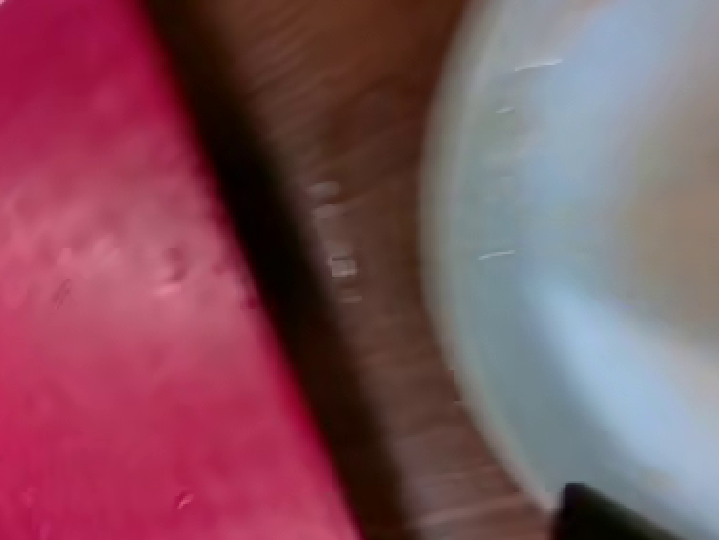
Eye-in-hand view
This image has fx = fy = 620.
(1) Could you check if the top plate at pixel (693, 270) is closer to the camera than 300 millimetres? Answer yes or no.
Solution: yes
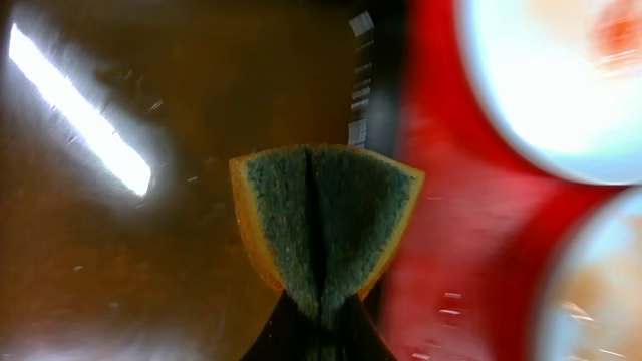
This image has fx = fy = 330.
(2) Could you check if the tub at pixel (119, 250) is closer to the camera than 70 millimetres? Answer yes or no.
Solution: no
